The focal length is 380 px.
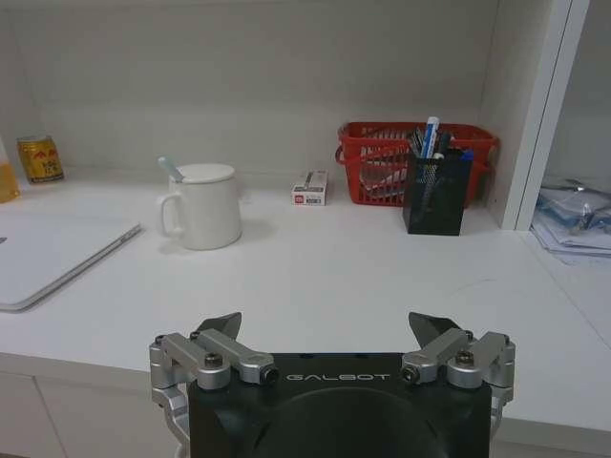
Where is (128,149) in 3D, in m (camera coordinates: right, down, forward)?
(-0.413, -0.196, 0.859)

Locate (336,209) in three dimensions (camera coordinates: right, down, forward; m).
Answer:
(0.048, -0.042, 0.628)

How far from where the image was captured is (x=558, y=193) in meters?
0.530

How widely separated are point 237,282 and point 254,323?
78mm

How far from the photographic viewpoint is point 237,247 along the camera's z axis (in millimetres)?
505

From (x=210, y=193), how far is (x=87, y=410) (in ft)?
0.860

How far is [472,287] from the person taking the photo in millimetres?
411

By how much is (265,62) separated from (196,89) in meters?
0.160

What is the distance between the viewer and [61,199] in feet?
2.240

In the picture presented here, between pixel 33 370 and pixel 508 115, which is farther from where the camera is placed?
pixel 508 115

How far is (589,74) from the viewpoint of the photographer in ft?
2.148

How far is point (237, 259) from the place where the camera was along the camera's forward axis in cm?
47.5

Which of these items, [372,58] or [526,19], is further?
[372,58]

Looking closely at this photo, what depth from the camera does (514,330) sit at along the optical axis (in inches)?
13.60

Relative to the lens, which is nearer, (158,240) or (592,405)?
(592,405)

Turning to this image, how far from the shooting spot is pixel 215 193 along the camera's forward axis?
0.474 metres

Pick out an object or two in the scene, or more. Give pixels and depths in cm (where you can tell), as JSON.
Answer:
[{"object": "mesh pen holder", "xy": [435, 189]}, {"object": "white mug", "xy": [204, 205], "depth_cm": 47.4}, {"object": "red basket", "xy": [381, 161], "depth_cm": 59.5}, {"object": "small can", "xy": [39, 157], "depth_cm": 74.1}]

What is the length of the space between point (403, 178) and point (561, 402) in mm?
400
